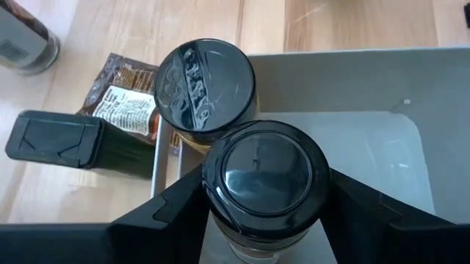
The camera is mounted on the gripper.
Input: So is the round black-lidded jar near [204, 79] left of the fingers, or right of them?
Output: left
